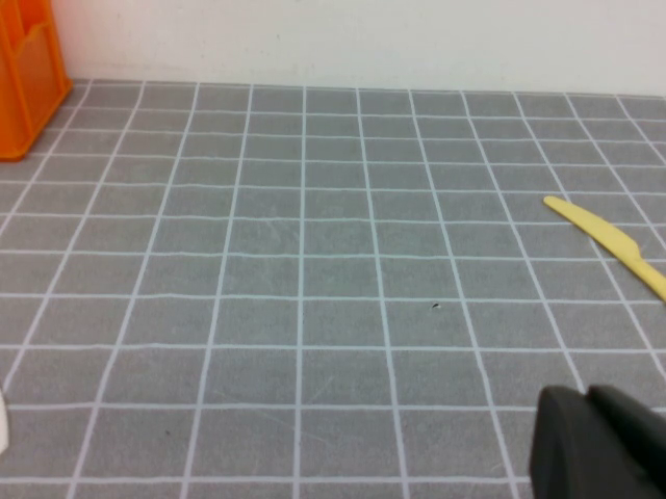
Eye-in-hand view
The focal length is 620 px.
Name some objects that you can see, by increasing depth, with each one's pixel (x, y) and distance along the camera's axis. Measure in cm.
- yellow plastic knife: [622, 246]; 41.4 cm
- orange plastic bin: [34, 81]; 48.0 cm
- white object: [594, 46]; 56.0 cm

